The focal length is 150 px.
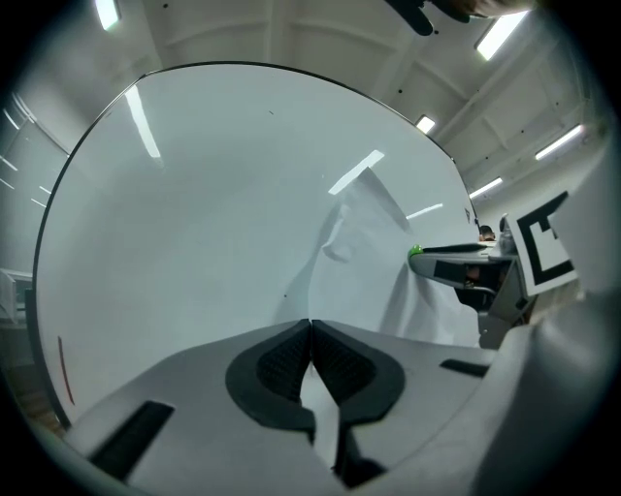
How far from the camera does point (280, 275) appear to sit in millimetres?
129

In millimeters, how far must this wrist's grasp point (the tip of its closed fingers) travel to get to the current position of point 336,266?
47

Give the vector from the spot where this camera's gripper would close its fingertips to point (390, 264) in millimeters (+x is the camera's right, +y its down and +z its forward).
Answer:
(83, -34, 45)

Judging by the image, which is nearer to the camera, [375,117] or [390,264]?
[390,264]

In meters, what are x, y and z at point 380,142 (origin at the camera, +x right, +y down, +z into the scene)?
(0.139, -0.210, 0.238)

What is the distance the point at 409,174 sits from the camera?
243mm

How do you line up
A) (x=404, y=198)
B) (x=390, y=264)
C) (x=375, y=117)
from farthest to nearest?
(x=375, y=117) > (x=404, y=198) > (x=390, y=264)

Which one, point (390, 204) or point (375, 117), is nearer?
point (390, 204)

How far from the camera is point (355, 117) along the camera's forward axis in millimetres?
237

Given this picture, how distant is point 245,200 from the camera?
133 mm

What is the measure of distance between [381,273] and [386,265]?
0.039 feet

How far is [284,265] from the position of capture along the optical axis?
0.429ft

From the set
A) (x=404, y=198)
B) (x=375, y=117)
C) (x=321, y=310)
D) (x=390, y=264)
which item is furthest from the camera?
(x=375, y=117)

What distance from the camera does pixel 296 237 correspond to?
0.14 metres

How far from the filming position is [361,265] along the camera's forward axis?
0.469 ft

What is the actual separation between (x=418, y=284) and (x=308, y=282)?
14.6cm

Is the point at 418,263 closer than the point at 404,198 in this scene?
Yes

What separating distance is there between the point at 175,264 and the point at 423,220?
1.132 ft

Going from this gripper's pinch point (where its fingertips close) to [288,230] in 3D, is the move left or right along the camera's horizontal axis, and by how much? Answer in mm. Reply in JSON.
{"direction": "left", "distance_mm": 29}

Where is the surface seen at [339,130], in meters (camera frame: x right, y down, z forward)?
(0.047, -0.197, 0.203)

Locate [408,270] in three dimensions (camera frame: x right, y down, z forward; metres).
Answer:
(0.124, 0.029, 0.166)

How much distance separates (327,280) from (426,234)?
20.5 cm

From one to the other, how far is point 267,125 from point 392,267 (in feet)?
0.80

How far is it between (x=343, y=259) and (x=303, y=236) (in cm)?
4.4

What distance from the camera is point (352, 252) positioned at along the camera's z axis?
14.0cm

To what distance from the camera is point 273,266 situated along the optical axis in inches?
5.05
